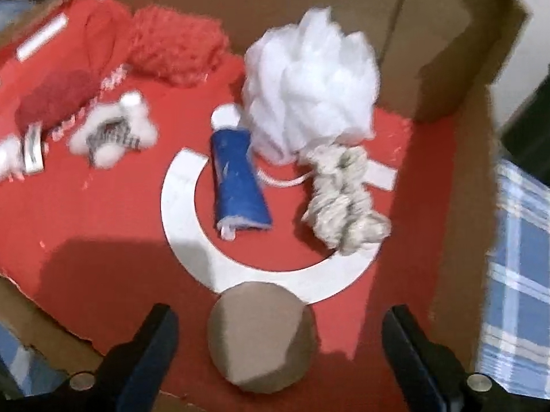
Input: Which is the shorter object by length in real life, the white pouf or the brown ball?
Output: the brown ball
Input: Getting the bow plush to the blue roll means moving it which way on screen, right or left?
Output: right
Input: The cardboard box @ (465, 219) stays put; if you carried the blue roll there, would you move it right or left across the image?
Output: right
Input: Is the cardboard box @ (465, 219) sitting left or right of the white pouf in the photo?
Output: right
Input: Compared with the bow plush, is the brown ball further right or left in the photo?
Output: right
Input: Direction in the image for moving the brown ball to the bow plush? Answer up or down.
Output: up
